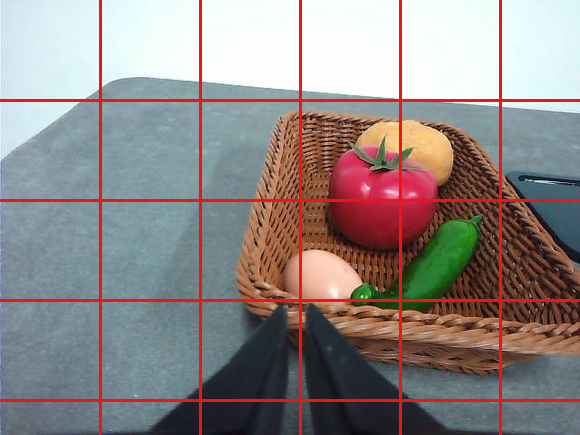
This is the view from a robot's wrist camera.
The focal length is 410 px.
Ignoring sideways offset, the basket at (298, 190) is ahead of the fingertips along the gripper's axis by 246 mm.
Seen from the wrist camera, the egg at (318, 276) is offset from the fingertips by 12 mm right.
